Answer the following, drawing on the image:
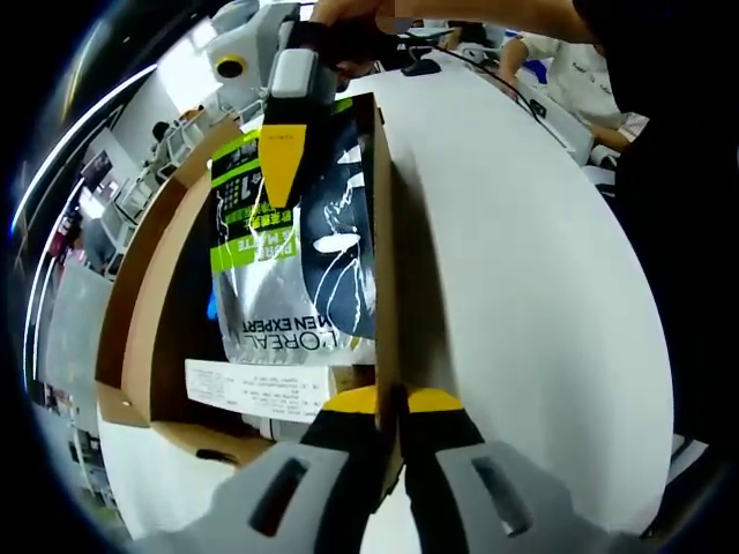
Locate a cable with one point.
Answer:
(534,109)

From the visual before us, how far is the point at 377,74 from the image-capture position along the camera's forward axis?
1.585 feet

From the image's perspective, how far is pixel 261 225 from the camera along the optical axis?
0.422 feet

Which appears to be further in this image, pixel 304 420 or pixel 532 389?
pixel 532 389

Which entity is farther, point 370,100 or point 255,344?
point 370,100

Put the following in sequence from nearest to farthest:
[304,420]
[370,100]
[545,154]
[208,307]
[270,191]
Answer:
[304,420], [270,191], [208,307], [370,100], [545,154]

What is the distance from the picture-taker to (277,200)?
0.123 metres

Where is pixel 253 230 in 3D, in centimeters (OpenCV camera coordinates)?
(-7.9, -3.1, 12.9)

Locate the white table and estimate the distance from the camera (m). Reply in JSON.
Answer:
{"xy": [520, 289], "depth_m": 0.168}

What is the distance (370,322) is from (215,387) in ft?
0.337

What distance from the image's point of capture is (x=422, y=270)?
0.634 feet

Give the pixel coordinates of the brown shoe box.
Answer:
(385, 231)

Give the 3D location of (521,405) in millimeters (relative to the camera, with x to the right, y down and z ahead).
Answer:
(92, 84, 131)

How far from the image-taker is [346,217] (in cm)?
12.6

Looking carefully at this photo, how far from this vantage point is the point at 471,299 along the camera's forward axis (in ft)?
0.570

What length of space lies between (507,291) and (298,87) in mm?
194

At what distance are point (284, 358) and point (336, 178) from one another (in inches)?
4.15

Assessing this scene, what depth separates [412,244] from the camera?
20.6cm

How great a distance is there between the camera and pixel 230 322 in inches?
5.16

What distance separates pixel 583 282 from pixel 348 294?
18.9cm
